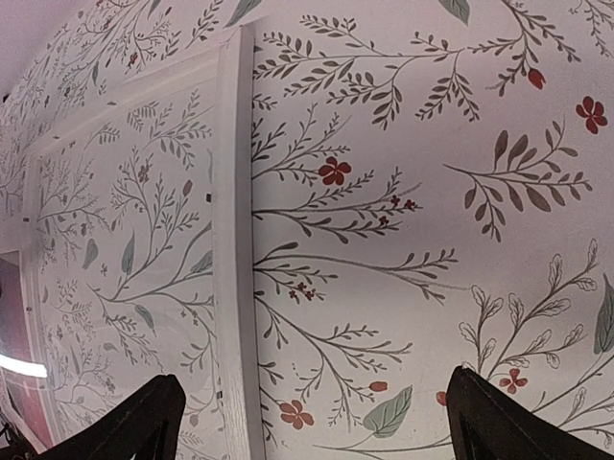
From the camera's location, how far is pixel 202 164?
7.21 inches

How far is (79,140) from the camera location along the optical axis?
0.832 feet

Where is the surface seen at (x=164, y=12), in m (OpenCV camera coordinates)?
(-0.121, -0.181, 0.215)

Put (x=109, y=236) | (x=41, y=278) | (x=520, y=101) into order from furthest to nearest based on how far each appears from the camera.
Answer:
(x=41, y=278) → (x=109, y=236) → (x=520, y=101)

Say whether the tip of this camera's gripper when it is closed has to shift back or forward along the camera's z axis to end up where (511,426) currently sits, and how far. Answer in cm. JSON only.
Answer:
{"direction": "back", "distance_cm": 3.4}

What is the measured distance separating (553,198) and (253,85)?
0.533ft

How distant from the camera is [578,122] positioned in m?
0.106

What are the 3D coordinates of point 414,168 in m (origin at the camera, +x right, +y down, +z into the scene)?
(0.046, -0.026, 0.136)

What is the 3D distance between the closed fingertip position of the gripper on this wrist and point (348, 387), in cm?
5.8

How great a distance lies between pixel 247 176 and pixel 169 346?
0.122 metres

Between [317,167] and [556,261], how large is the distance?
0.118 meters

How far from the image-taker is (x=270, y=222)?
16.3 centimetres

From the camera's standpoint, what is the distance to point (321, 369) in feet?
0.490

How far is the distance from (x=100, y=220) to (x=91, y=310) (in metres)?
0.079

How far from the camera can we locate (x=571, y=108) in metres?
0.107

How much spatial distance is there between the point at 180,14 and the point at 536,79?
245 mm

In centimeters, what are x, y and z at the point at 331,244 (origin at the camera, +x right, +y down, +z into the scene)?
(1.0, 0.8, 15.0)

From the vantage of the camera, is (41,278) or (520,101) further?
(41,278)

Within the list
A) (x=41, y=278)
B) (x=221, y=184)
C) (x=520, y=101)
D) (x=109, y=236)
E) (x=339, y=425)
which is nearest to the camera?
(x=520, y=101)

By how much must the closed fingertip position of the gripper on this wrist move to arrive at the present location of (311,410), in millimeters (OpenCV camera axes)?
(0, 41, 57)

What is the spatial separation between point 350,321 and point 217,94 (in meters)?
0.148

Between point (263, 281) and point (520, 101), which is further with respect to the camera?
point (263, 281)

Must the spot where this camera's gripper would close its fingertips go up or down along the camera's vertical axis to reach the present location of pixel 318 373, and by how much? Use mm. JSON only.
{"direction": "down", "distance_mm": 19}

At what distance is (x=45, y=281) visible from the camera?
0.278 meters

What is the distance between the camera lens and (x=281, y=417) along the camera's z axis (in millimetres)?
157

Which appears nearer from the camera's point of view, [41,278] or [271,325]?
[271,325]

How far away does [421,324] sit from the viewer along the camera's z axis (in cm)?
13.2
